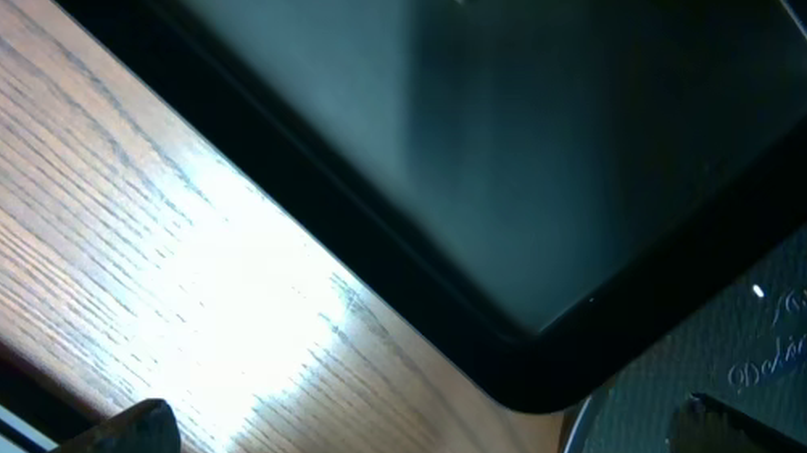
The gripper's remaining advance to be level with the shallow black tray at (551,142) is 13.0 cm.
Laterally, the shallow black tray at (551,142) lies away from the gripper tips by 5.0 cm to the right.
